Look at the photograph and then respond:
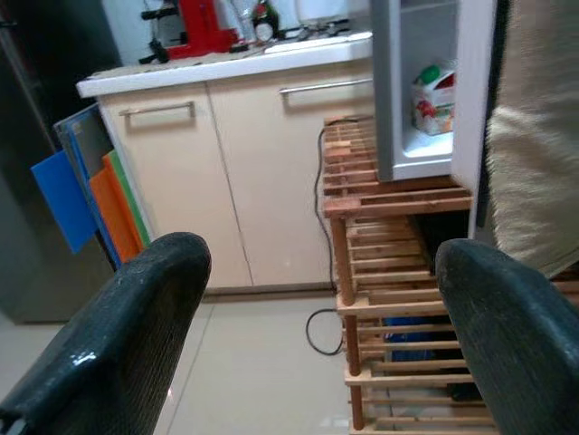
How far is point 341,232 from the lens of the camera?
0.527 meters

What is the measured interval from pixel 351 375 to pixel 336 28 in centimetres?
85.7

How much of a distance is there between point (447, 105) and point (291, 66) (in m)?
0.439

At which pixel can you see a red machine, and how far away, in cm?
(204, 27), 112.3 cm

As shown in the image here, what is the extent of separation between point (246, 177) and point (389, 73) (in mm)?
611

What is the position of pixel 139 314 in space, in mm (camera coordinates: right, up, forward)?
(-27, -17, 64)

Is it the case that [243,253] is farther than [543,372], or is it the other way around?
[243,253]

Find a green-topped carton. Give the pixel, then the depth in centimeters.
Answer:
[433,99], 54.8 centimeters

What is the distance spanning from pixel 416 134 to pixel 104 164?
2.729 feet

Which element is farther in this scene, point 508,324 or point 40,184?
point 40,184

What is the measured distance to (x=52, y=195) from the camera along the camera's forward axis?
926mm

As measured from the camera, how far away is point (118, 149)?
100.4 centimetres

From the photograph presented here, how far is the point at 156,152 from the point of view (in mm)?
1007

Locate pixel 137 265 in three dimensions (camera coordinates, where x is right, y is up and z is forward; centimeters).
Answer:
(-3.2, -1.0, 7.5)

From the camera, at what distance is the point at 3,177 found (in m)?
1.008

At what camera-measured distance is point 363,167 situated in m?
0.629

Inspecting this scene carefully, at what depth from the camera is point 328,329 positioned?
110.1cm

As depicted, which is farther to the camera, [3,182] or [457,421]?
[3,182]

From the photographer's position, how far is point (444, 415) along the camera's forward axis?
842 mm
